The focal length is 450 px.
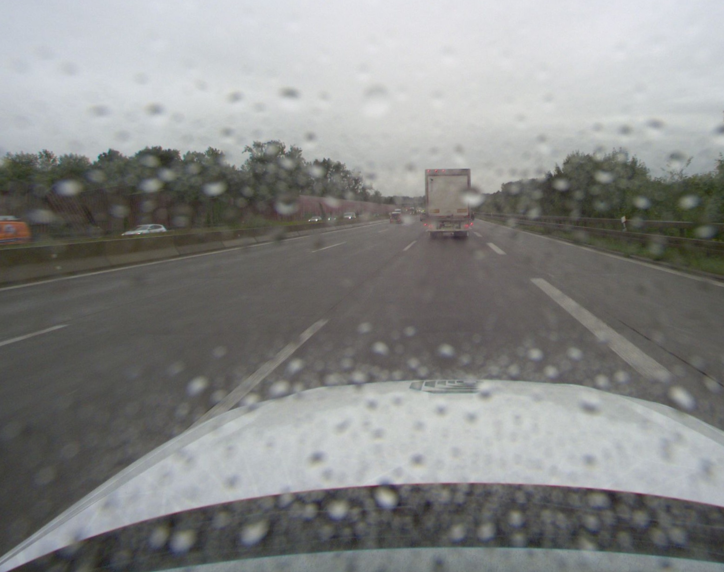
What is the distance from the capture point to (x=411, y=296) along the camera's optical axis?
839 cm

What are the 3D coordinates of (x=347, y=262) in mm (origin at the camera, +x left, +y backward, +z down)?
(391, -14372, -737)

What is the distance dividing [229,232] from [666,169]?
29.0 metres

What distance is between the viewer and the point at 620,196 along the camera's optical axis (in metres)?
27.3

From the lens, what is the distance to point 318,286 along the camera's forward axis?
972cm

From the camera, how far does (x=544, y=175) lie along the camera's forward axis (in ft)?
152

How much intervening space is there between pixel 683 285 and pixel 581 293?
91.5 inches

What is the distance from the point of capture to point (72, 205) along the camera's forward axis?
4213 centimetres

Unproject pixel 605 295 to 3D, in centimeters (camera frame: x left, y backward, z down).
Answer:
(-426, -745, 22)

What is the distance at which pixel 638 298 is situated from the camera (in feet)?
23.4

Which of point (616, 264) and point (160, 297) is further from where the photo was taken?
point (616, 264)

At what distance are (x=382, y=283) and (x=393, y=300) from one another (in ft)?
6.36

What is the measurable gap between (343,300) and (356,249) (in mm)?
11106

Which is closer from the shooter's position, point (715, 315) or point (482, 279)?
point (715, 315)

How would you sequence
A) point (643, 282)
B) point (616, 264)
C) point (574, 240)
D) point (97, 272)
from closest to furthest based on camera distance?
1. point (643, 282)
2. point (616, 264)
3. point (97, 272)
4. point (574, 240)

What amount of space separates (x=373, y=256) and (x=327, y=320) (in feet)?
31.0

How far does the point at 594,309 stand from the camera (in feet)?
21.1

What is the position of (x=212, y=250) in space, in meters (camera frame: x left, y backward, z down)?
(6.27, -20.94, -1.64)

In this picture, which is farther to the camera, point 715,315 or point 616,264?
point 616,264

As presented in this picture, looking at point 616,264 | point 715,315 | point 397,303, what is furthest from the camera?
point 616,264

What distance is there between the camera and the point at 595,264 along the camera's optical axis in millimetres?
11888

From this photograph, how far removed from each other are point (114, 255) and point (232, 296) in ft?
27.3

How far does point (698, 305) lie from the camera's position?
6.48m
